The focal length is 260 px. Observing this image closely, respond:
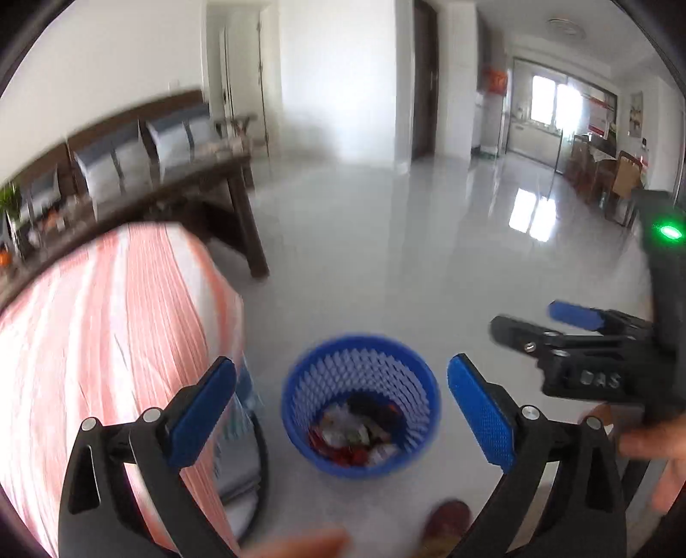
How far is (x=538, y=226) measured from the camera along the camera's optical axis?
149.2cm

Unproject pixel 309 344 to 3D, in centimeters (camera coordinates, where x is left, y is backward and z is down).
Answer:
(9.8, -76.5, 16.7)

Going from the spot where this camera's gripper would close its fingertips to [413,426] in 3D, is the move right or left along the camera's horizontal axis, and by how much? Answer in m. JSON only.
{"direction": "right", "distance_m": 0.132}

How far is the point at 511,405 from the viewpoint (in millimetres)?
68

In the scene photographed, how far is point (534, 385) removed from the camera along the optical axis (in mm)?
609

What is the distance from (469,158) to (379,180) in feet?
5.58

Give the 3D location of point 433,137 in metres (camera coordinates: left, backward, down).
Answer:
(-1.143, -2.797, -1.892)

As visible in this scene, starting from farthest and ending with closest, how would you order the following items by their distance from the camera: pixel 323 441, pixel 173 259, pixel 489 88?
pixel 489 88 → pixel 323 441 → pixel 173 259

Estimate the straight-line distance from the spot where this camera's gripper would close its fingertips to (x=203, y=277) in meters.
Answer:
0.22

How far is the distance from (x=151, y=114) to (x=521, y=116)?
16.541 ft

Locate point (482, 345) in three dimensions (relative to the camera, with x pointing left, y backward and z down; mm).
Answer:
(-449, -747, 185)

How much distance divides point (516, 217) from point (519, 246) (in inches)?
19.67

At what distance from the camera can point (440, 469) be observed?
0.47 metres

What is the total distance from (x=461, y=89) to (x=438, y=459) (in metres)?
3.51

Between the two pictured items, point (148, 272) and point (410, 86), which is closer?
point (148, 272)

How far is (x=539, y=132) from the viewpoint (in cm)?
289.6

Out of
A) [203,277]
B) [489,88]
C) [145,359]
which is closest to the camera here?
[145,359]

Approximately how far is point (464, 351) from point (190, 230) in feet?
3.70

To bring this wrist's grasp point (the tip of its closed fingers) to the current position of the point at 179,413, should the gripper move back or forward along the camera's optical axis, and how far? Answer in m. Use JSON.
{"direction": "back", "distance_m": 0.065}

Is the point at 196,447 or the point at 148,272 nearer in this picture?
the point at 196,447

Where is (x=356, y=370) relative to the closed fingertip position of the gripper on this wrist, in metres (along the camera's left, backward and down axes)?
(-0.027, -0.383, 0.133)

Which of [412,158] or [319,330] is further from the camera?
[412,158]

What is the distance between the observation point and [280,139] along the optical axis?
2651 mm

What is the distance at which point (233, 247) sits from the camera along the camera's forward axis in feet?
3.25

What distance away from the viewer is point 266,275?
1.02 metres

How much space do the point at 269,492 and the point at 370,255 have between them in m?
0.96

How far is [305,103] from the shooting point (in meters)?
2.20
